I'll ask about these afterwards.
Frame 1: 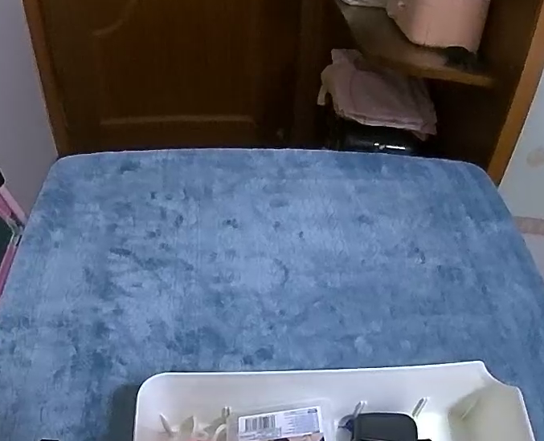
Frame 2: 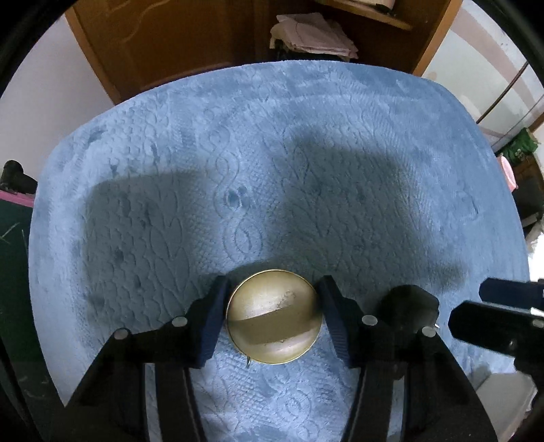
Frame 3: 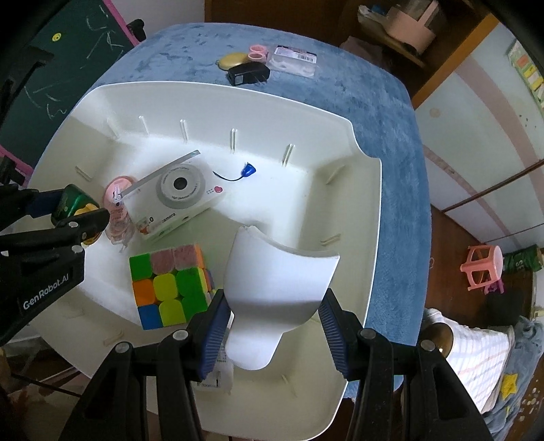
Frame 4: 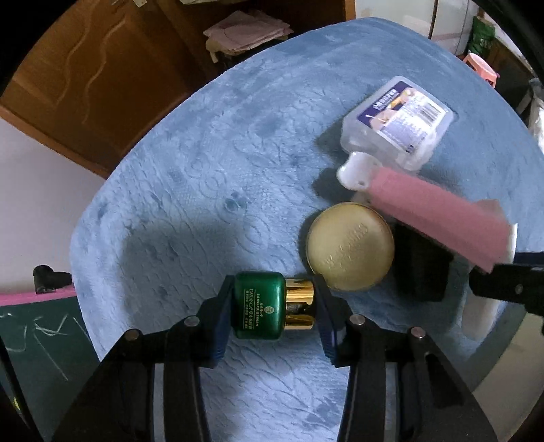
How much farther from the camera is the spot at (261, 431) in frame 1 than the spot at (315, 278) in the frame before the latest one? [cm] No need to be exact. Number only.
26
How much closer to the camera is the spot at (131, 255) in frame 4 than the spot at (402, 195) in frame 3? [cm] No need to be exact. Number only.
8
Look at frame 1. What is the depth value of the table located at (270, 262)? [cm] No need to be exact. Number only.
55
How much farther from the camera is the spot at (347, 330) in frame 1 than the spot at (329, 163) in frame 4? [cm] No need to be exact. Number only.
35
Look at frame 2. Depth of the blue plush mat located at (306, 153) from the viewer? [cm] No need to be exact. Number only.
14
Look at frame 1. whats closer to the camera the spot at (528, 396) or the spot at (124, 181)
spot at (528, 396)
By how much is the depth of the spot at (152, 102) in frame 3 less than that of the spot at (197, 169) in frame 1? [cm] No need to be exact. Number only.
52
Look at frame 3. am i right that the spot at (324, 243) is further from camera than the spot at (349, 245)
yes
